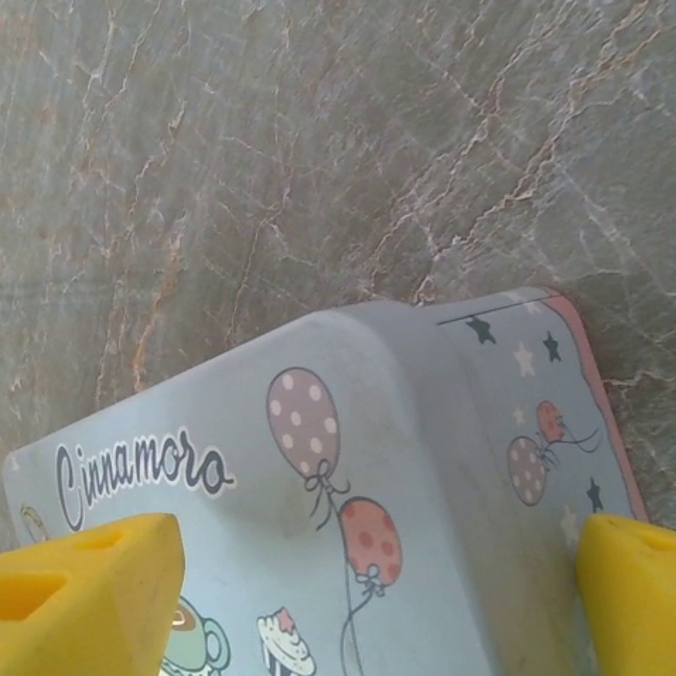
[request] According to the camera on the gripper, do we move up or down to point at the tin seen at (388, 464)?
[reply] up
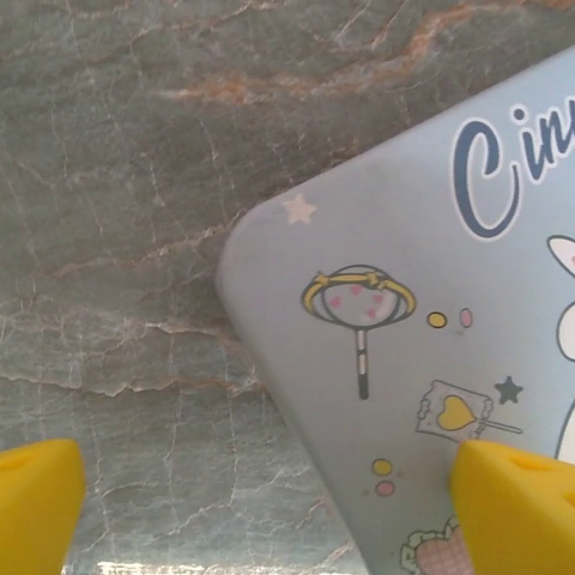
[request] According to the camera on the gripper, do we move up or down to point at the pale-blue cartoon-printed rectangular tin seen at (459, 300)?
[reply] up
